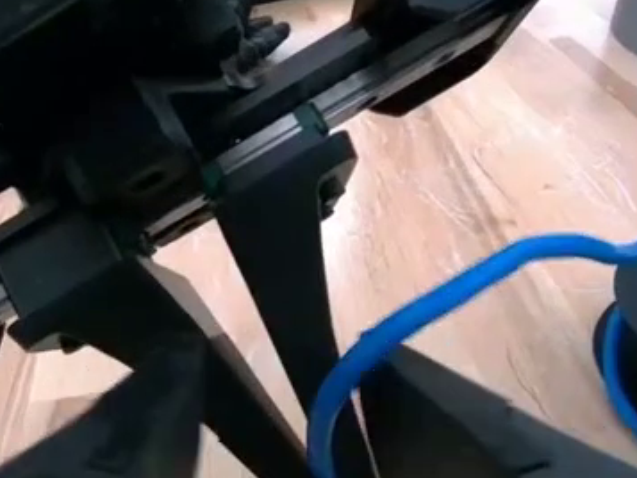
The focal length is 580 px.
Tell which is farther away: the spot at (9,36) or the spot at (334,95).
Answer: The spot at (334,95).
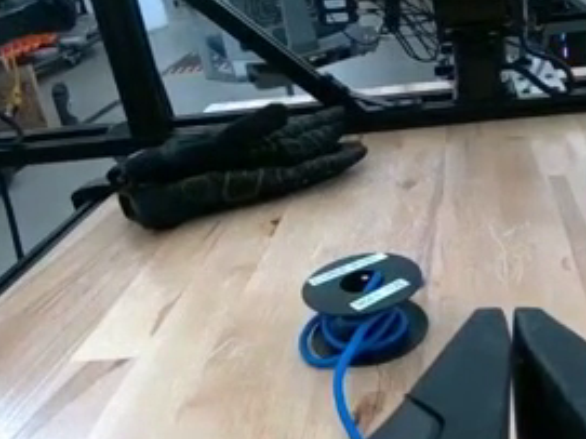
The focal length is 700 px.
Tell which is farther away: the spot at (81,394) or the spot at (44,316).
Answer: The spot at (44,316).
